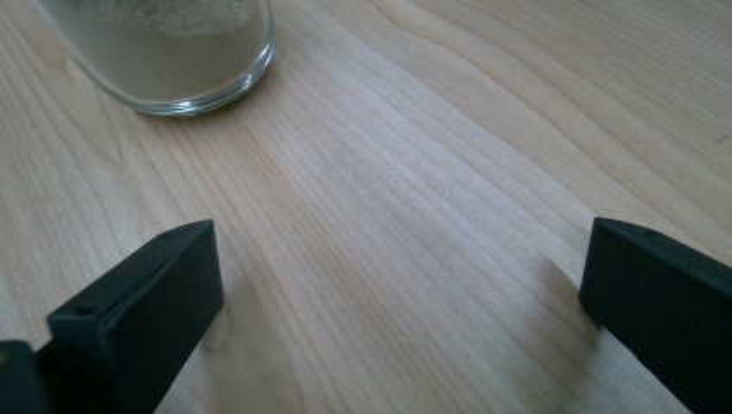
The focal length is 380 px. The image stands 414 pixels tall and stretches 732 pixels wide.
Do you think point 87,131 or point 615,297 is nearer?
point 615,297

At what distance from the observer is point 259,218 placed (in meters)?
0.11

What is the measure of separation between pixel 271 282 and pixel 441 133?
0.236 feet

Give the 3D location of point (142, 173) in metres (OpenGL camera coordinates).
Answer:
(-0.070, 0.010, -0.117)

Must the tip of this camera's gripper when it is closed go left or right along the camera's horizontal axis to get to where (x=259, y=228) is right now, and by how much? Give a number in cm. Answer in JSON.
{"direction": "left", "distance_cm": 4.0}

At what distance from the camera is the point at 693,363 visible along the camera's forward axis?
2.44 inches

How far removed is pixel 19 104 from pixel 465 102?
15.3cm

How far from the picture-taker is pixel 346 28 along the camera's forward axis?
14.7cm

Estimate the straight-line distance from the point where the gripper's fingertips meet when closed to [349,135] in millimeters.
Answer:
36

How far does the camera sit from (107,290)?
58 mm

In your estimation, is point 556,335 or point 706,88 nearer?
point 556,335

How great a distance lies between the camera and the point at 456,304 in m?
0.10

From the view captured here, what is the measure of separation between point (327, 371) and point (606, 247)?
0.07 meters

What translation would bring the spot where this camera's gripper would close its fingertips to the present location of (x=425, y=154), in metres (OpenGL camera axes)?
(0.011, 0.024, -0.010)

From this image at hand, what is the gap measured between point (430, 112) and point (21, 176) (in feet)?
0.43

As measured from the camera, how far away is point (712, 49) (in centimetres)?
14.7

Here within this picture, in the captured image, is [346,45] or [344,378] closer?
[344,378]

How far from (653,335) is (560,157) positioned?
0.07m

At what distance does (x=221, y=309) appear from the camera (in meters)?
0.10

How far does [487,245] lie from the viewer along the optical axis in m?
0.11

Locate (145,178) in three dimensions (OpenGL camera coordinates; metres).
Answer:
(-0.068, 0.009, -0.116)

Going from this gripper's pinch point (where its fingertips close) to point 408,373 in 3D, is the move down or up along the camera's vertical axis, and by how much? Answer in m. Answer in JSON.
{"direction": "down", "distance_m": 0.035}

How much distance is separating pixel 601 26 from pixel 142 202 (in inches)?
7.20

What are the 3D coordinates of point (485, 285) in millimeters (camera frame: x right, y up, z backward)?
(33, -22, -104)

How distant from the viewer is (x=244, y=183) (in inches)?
4.57
